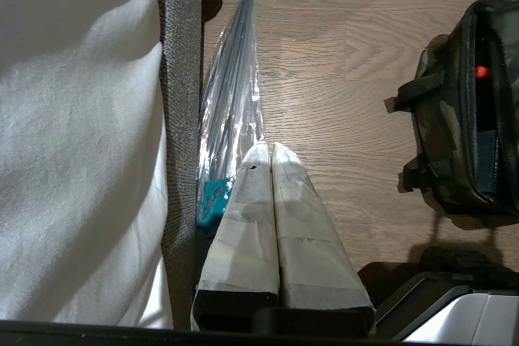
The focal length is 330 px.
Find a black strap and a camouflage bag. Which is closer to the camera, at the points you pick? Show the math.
Black strap: pixel (422, 85), depth ~ 51.9 cm
Camouflage bag: pixel (480, 97), depth ~ 45.4 cm
Depths: 45.4 < 51.9
Closer: camouflage bag
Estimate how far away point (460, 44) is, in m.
0.480
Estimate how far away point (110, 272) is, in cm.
17.5
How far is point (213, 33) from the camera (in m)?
0.605
